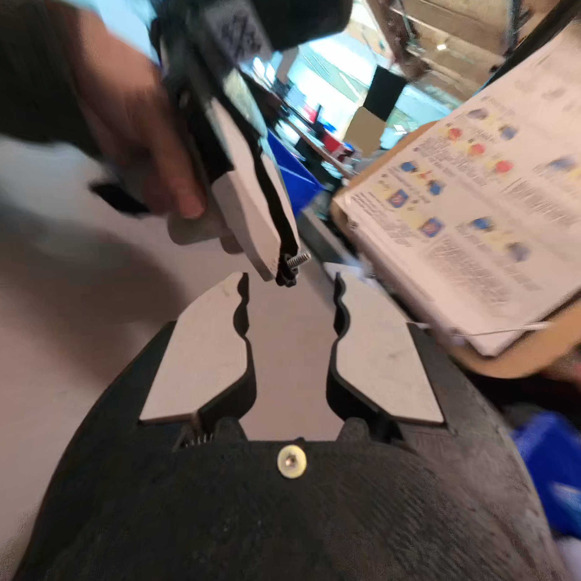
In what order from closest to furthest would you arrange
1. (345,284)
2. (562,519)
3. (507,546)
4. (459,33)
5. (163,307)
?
(507,546), (345,284), (163,307), (562,519), (459,33)

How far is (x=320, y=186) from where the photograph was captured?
443mm

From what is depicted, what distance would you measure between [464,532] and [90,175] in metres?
0.374

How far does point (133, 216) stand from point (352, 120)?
6.615 feet

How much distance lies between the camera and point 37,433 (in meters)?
0.125

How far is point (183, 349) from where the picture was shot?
8.0 centimetres

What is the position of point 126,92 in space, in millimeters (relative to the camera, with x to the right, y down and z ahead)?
(-87, -105, 131)

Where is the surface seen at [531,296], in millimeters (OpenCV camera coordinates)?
(283, 7, 289)

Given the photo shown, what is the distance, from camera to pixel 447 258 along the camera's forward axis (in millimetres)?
324

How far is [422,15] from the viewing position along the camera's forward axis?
4.593 metres

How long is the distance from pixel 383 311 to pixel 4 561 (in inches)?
6.99

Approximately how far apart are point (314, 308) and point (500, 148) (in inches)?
13.46

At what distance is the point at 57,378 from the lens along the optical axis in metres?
0.143

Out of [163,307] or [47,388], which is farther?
[163,307]

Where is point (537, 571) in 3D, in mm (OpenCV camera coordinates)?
(40, 46, 40)

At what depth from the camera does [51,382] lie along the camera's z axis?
0.461 feet

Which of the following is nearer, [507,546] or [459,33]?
[507,546]

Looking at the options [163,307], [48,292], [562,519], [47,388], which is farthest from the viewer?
[562,519]

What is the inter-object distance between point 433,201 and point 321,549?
402mm

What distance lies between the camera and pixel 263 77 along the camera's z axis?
10.292 feet

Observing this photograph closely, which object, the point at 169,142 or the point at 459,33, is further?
the point at 459,33

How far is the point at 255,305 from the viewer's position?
0.329 feet

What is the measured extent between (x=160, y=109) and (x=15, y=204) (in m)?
0.170
